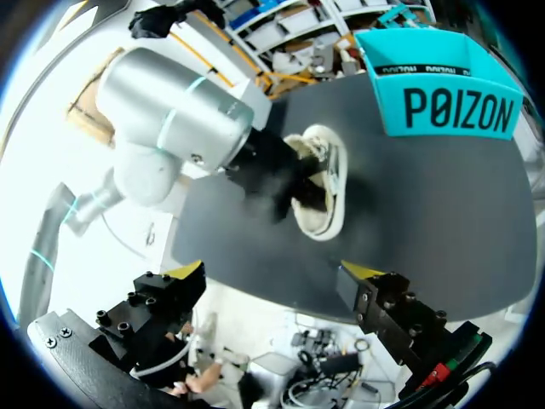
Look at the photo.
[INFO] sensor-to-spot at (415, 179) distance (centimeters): 25.9
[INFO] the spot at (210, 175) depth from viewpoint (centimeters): 67.5
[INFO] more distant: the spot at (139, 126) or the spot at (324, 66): spot at (324, 66)
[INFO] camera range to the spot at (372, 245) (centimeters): 27.3
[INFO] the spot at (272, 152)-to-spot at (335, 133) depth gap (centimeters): 20.0
